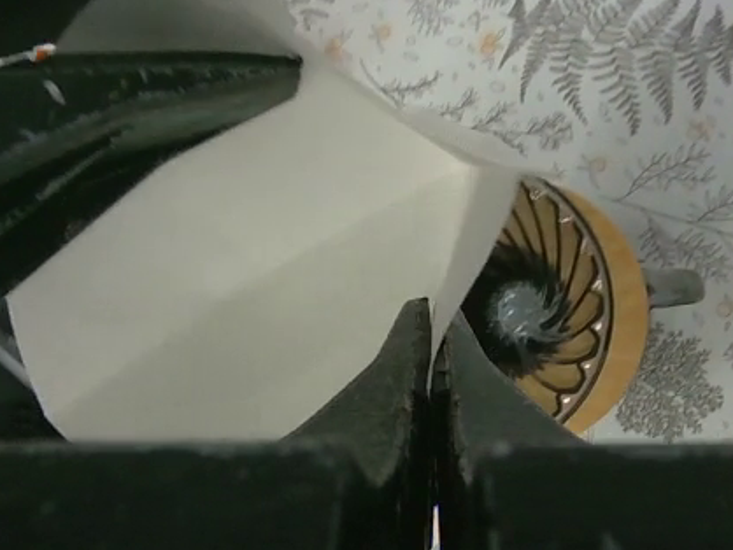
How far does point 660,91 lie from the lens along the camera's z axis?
376 millimetres

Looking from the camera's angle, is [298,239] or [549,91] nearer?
[298,239]

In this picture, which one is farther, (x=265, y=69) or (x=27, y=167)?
(x=265, y=69)

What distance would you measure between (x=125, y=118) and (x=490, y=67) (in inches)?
14.22

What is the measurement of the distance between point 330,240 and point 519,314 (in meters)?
0.183

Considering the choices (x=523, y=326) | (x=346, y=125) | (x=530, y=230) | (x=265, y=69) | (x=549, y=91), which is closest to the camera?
(x=265, y=69)

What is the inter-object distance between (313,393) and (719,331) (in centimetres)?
27.8

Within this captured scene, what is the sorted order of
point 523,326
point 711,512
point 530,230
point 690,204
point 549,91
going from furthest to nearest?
point 549,91 > point 690,204 > point 523,326 > point 530,230 > point 711,512

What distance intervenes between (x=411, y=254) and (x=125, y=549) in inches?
4.87

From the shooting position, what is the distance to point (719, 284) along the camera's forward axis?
354 millimetres

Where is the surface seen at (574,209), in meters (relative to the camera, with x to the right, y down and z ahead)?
(0.072, -0.023, 0.232)

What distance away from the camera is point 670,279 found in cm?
29.7

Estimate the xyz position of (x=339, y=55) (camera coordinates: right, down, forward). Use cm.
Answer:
(-1.9, -15.5, 48.1)

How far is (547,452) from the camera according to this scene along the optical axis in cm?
3.4

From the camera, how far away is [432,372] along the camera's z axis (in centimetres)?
10.6

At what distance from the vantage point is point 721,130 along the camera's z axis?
0.359 m

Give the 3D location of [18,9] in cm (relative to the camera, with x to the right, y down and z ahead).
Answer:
(-5.5, -4.2, 11.2)

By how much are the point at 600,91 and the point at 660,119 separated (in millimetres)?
40

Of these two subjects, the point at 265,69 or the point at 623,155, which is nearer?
the point at 265,69

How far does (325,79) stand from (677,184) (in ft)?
0.962

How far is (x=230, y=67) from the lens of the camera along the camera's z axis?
0.374 ft

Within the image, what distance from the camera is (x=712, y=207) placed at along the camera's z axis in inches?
14.12

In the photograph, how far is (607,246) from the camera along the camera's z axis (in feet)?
0.922
